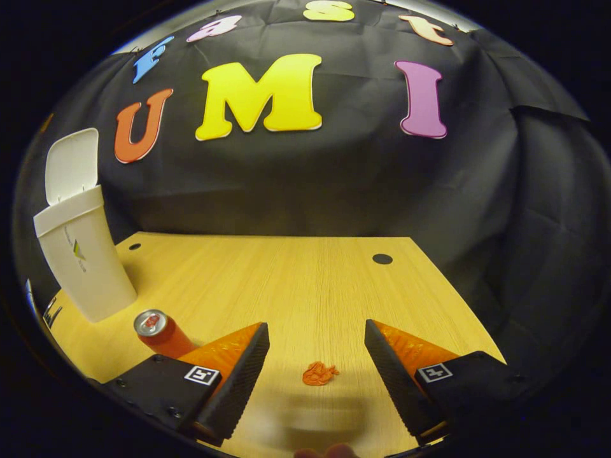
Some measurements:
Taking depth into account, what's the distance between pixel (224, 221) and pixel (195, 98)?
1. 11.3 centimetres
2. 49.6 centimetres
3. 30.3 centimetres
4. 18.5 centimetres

2

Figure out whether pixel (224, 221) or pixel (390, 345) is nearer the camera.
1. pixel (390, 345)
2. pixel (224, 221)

1

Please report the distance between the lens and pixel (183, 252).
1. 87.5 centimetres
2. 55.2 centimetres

2

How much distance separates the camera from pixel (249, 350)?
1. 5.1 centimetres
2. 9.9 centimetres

2

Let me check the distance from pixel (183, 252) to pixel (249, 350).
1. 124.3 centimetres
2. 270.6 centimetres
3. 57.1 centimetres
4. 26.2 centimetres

3

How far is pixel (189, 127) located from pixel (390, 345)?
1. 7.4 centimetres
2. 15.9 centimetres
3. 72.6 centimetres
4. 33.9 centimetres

3

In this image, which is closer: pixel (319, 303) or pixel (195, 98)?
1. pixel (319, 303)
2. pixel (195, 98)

1

